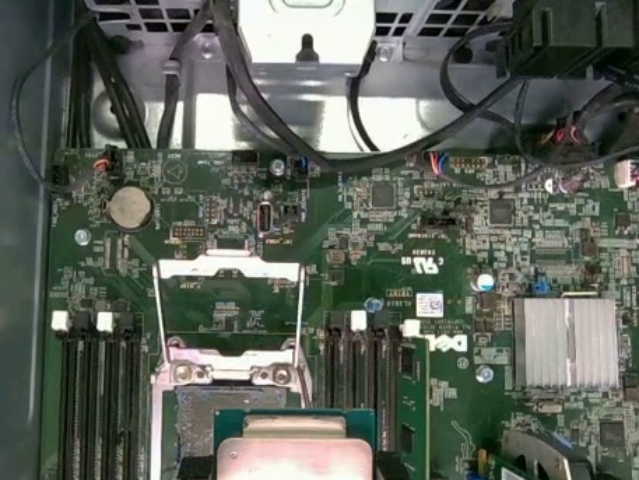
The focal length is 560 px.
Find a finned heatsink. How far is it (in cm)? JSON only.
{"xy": [568, 342], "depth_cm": 25.5}
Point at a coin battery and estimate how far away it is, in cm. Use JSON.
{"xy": [127, 203], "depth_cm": 26.6}
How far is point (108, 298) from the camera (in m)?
0.267
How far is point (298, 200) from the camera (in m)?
0.272
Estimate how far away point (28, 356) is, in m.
0.254
